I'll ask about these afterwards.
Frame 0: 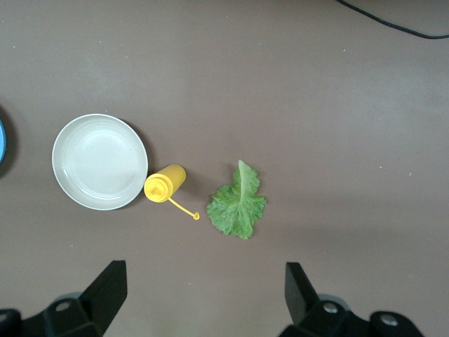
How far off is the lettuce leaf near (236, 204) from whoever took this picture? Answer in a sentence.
The camera sees the lettuce leaf near (236, 204) at a depth of 56.0 centimetres.
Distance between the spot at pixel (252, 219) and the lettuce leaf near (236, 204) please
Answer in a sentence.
The estimated distance from the lettuce leaf near (236, 204) to the spot at pixel (252, 219) is 5.1 centimetres.
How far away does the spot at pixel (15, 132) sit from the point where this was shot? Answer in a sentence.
The distance between the lens and the spot at pixel (15, 132) is 57.2 centimetres.
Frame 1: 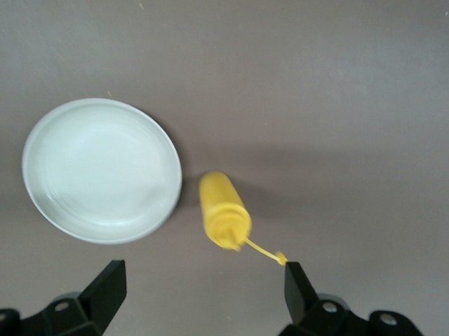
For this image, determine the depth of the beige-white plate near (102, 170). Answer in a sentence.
The distance between the camera and the beige-white plate near (102, 170) comes out to 37.7 centimetres.
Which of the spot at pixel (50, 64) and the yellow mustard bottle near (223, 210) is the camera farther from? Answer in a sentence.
Seen from the camera, of the spot at pixel (50, 64) and the yellow mustard bottle near (223, 210) the further one is the spot at pixel (50, 64).
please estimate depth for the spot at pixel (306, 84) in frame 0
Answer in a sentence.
In camera coordinates, the spot at pixel (306, 84) in frame 0 has a depth of 54.1 centimetres.
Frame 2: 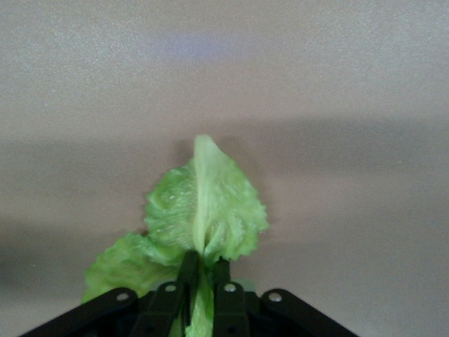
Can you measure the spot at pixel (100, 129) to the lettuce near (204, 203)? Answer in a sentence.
The 3D distance between the spot at pixel (100, 129) and the lettuce near (204, 203) comes to 6.6 centimetres.
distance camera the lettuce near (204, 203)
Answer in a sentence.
The camera is separated from the lettuce near (204, 203) by 13.9 centimetres.
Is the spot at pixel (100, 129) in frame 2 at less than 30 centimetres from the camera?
yes
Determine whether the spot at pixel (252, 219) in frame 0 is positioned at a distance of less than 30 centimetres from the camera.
no
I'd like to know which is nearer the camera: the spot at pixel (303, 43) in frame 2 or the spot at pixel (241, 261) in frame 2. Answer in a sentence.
When the spot at pixel (303, 43) in frame 2 and the spot at pixel (241, 261) in frame 2 are compared by distance to the camera, the closer is the spot at pixel (303, 43) in frame 2.
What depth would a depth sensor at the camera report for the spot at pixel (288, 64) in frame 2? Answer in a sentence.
Measured from the camera, the spot at pixel (288, 64) in frame 2 is 13.2 centimetres away.
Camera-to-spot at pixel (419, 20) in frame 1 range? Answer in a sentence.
The spot at pixel (419, 20) in frame 1 has a depth from the camera of 38.9 centimetres.
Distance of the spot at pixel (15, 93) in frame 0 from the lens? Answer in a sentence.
The spot at pixel (15, 93) in frame 0 appears at a camera distance of 56.0 centimetres.
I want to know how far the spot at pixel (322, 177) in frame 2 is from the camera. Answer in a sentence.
Relative to the camera, the spot at pixel (322, 177) in frame 2 sits at a depth of 14.7 centimetres.
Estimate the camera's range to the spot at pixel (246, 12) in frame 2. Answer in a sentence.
Looking through the camera, the spot at pixel (246, 12) in frame 2 is about 12.7 centimetres away.
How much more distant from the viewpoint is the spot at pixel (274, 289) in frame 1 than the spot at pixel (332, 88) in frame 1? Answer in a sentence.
Relative to the camera, the spot at pixel (274, 289) in frame 1 is deeper than the spot at pixel (332, 88) in frame 1 by 7.6 centimetres.
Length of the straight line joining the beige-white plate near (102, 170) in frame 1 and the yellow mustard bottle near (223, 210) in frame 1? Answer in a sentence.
Measured in 3D, the distance from the beige-white plate near (102, 170) in frame 1 to the yellow mustard bottle near (223, 210) in frame 1 is 19.9 centimetres.
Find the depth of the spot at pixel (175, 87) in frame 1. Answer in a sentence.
The camera is separated from the spot at pixel (175, 87) in frame 1 by 36.7 centimetres.
